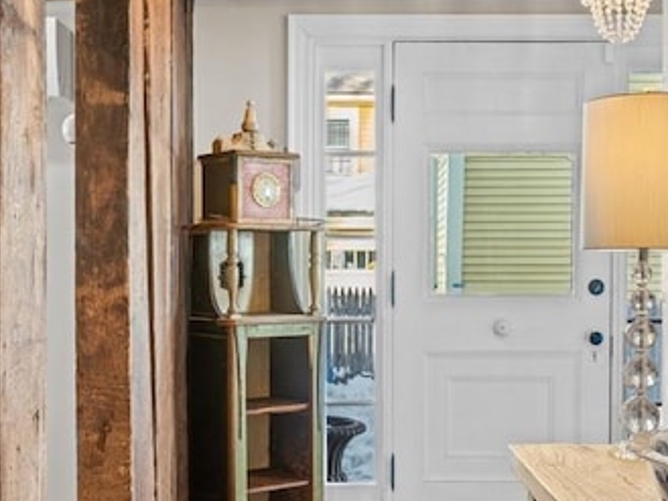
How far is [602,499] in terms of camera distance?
4.46ft

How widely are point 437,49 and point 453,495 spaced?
1825 millimetres

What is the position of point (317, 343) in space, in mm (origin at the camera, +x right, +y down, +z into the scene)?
(-59, 355, 3385)

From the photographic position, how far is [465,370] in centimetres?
362

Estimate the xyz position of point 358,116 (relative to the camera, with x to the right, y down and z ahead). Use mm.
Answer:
(104, -551, 3738)

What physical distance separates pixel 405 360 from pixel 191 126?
1.28 m

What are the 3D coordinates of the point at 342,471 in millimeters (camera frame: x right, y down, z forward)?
(35, 914, 3660)

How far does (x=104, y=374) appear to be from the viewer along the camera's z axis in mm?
2607

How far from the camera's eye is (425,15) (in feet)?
12.1

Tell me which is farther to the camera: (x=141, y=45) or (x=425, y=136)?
(x=425, y=136)

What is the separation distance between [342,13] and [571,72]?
0.96 metres

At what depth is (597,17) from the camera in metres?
2.71

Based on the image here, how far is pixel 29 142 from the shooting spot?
5.10 feet

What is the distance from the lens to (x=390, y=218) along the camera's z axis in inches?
144

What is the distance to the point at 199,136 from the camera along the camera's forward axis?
3701 mm

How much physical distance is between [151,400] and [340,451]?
1073mm

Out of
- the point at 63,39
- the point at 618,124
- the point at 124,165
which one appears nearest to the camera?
the point at 618,124

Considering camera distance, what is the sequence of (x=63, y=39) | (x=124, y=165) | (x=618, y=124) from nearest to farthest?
(x=618, y=124), (x=124, y=165), (x=63, y=39)

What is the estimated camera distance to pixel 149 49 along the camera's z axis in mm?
2915

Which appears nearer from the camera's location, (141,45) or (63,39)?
(141,45)

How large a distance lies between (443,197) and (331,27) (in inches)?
32.8

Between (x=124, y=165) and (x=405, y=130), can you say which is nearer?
(x=124, y=165)

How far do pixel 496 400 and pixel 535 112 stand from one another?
1184 millimetres
